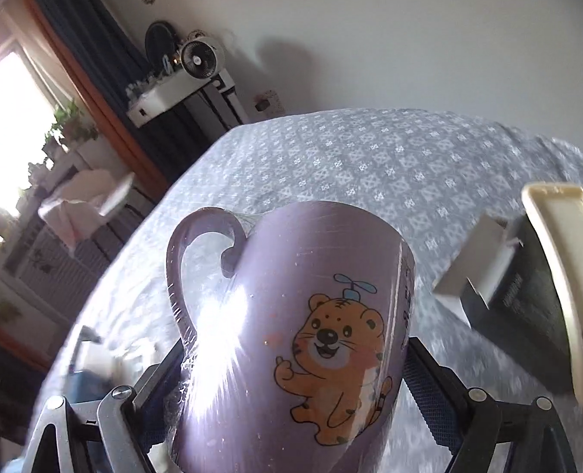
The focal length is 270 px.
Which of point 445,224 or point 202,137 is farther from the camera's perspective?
point 202,137

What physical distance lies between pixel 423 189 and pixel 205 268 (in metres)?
0.27

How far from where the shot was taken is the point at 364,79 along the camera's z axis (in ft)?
3.23

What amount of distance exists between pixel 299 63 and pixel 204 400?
135.5 cm

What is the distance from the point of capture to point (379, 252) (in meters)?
0.09

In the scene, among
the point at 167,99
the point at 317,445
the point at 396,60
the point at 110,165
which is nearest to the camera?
the point at 317,445

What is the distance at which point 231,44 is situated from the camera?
1.17 m

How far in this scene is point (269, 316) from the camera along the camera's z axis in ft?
0.24

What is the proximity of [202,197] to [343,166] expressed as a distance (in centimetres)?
26.5

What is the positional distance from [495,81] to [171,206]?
108.1 cm

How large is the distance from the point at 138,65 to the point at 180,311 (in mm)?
2228

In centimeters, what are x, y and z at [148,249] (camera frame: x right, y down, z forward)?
(-26.4, 1.8, 44.9)

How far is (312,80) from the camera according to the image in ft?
3.74

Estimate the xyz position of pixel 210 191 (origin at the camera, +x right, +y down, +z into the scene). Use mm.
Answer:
(-146, -84, 470)

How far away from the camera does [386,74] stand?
902mm

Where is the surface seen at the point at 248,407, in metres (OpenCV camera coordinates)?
(-0.011, 0.043, 0.058)

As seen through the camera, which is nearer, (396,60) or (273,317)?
(273,317)

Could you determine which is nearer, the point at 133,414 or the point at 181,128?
the point at 133,414

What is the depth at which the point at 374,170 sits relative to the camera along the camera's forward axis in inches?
11.97

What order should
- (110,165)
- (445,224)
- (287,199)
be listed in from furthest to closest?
(110,165) → (287,199) → (445,224)

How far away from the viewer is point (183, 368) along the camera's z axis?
80mm

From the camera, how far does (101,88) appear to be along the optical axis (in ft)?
4.54

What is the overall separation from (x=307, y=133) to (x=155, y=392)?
0.43 meters
